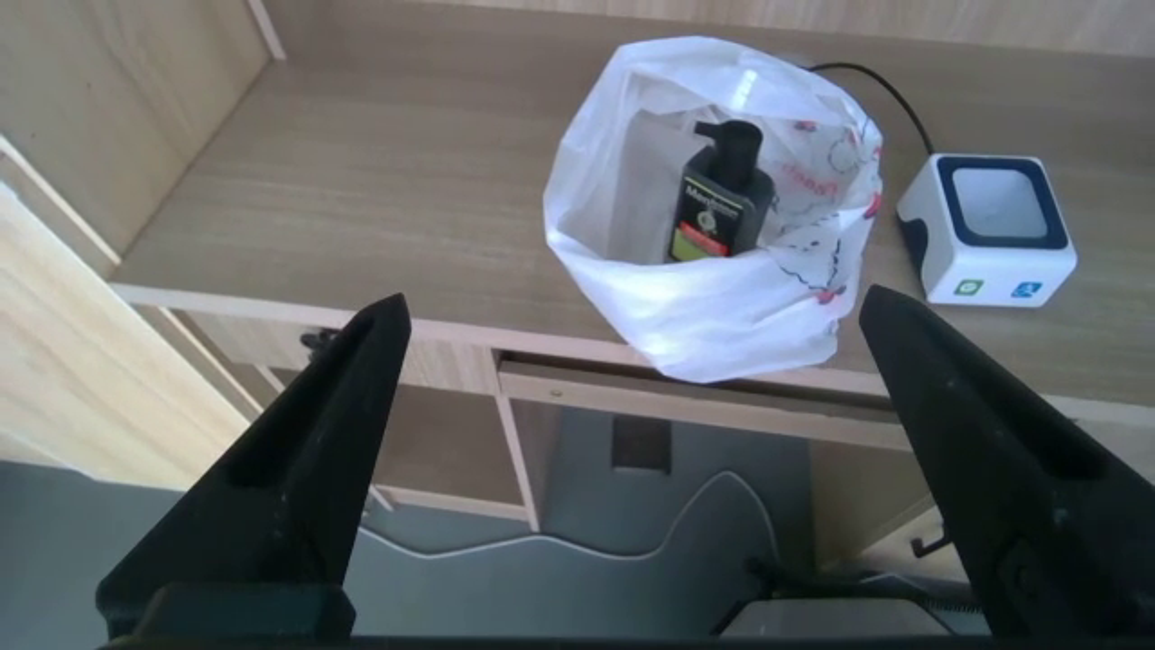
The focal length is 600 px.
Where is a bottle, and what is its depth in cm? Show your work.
Location: (728, 195)
Endpoints: (681, 186), (774, 202)
Size in pixels = √((774 - 681)² + (202 - 186)²) = 94 px
Real size ≈ 6.7 cm
Distance from the camera = focal length × real size / size in pixels = 600 × 6.7 / 94 = 42.8 cm
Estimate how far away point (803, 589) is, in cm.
100.4
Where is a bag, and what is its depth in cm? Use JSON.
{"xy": [724, 316], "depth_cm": 40.0}
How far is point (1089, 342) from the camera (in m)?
0.47
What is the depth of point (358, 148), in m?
0.59
